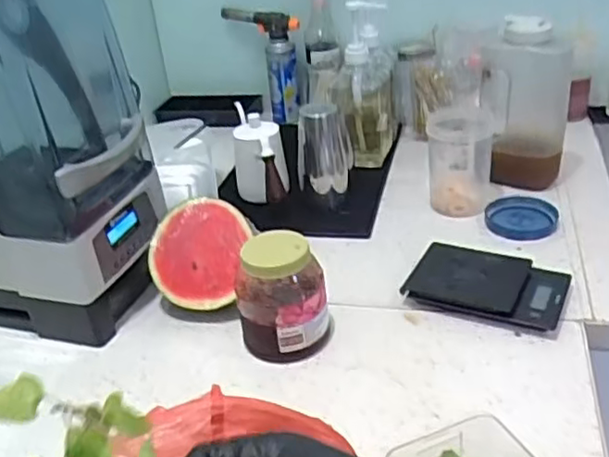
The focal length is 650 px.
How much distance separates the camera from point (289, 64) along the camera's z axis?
4.330 feet

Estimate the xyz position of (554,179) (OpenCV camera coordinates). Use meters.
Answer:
(0.404, -0.079, 1.059)

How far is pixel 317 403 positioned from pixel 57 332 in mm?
351

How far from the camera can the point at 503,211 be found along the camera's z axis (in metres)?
1.01

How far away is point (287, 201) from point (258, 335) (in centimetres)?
35.3

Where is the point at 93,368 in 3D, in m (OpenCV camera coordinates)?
(-0.259, 0.171, 0.791)

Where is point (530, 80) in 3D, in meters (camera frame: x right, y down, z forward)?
(0.383, -0.251, 1.113)

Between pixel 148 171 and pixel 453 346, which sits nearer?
pixel 453 346

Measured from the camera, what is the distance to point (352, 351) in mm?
777

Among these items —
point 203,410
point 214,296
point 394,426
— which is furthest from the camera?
point 214,296

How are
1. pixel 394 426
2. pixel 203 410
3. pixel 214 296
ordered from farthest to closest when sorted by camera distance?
pixel 214 296 > pixel 394 426 > pixel 203 410

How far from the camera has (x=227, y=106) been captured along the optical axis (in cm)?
140.6

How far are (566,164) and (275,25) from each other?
611 mm

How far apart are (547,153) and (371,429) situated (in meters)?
0.58

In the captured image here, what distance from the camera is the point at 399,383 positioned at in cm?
73.2

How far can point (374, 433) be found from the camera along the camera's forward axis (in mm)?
684

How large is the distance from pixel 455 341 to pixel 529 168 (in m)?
0.40

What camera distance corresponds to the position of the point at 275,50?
1.31 m

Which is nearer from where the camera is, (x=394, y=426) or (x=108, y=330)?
(x=394, y=426)

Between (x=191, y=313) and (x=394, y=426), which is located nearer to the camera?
(x=394, y=426)

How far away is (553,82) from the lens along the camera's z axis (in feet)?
3.86

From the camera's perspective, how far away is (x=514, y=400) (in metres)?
0.69

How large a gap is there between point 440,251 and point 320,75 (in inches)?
21.91
